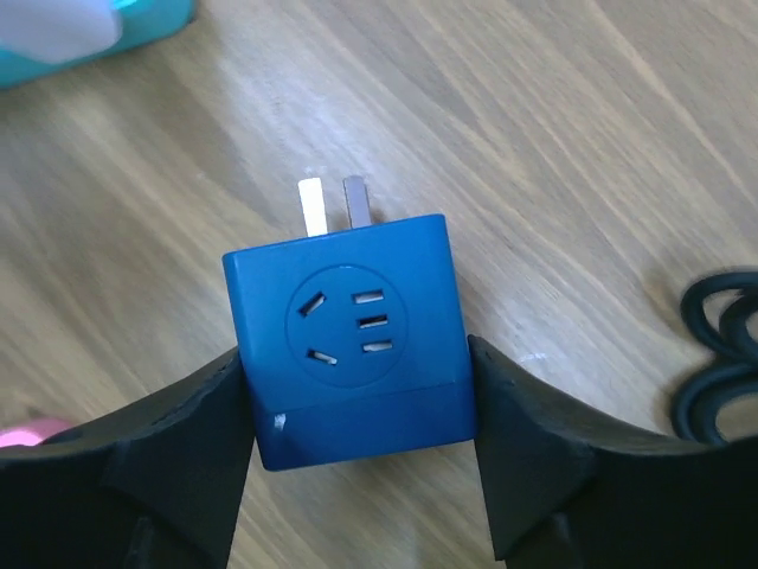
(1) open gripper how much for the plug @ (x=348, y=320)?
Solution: It's about 0.055m across.
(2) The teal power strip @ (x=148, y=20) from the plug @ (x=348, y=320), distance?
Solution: Best guess: 0.140m.
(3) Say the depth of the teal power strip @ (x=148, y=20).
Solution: It's roughly 0.167m from the lens.
